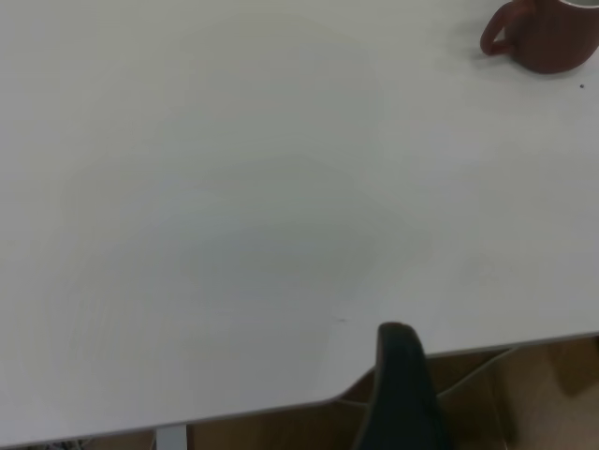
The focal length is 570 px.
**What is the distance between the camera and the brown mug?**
Approx. 54 centimeters.

